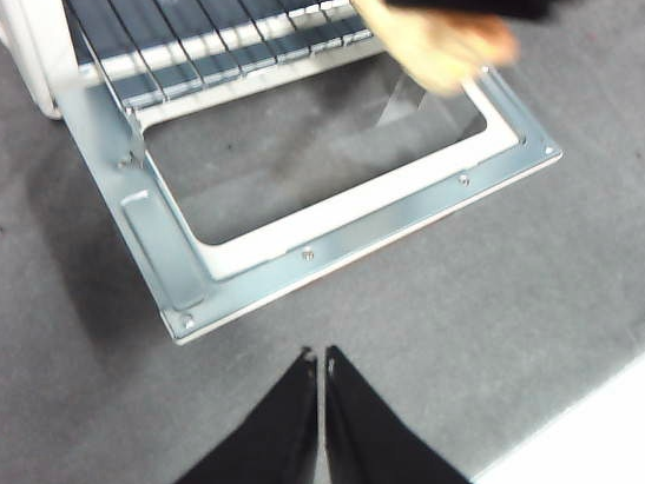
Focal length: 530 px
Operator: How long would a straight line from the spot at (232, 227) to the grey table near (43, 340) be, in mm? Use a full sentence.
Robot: A straight line from the spot at (232, 227) to the grey table near (43, 340) would be 124 millimetres long.
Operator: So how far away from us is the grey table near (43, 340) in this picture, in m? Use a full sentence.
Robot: The grey table near (43, 340) is at a depth of 0.291 metres.
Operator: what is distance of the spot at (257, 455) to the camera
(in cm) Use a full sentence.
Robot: The spot at (257, 455) appears at a camera distance of 7.7 centimetres.
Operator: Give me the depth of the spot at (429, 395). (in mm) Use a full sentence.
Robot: The camera sees the spot at (429, 395) at a depth of 329 millimetres.
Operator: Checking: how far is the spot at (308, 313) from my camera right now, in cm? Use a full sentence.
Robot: The distance between the lens and the spot at (308, 313) is 33.3 centimetres.
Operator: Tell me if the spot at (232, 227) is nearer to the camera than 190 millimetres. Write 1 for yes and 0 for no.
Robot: 0
